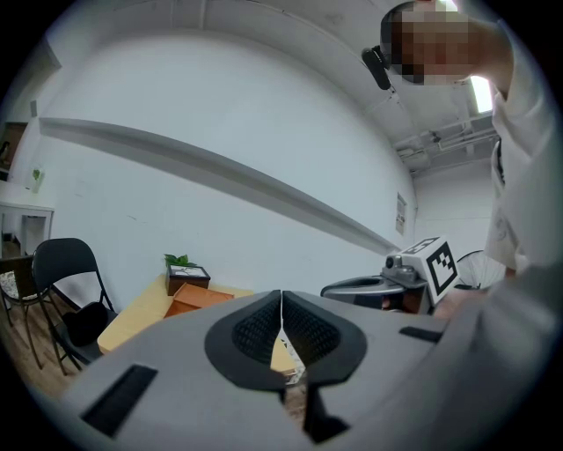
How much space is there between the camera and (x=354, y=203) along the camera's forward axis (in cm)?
109.1

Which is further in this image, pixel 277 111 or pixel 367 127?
pixel 367 127

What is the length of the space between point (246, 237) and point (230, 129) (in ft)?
2.282

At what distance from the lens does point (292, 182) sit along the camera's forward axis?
0.839 m

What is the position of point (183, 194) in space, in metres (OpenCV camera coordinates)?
(-0.618, -0.197, 0.714)

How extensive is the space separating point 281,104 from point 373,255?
185.5 centimetres

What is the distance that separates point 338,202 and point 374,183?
0.675 metres

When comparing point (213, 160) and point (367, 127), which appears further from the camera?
point (367, 127)

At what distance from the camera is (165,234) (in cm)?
67.3

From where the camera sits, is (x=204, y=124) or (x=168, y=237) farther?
(x=168, y=237)

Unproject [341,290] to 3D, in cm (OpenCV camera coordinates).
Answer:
(8.2, 8.9, 16.2)

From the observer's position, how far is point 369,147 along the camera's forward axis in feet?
4.110

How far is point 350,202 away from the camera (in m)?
1.069

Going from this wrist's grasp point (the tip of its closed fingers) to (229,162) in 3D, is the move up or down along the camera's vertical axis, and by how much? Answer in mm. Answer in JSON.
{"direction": "up", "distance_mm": 431}

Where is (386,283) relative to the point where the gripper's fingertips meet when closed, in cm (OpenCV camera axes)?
(14.2, 2.9, 4.2)

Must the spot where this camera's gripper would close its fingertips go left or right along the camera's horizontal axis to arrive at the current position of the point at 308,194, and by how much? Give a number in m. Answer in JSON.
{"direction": "right", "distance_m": 0.176}

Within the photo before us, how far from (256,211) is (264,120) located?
0.641 metres

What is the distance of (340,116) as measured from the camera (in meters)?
1.084

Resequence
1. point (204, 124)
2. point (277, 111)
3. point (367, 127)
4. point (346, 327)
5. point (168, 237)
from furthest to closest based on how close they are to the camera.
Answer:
point (367, 127), point (277, 111), point (168, 237), point (204, 124), point (346, 327)

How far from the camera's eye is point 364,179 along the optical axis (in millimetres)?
1174

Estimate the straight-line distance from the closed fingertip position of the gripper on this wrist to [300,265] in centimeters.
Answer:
97.3

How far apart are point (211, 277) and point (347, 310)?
92.1 cm

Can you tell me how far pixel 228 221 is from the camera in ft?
2.711

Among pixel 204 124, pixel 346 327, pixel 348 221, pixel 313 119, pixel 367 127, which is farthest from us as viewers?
pixel 367 127

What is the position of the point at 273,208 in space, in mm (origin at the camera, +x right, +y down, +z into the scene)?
(-61, -124, 943)

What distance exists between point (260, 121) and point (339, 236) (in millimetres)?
1139

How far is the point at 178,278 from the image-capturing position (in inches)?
19.76
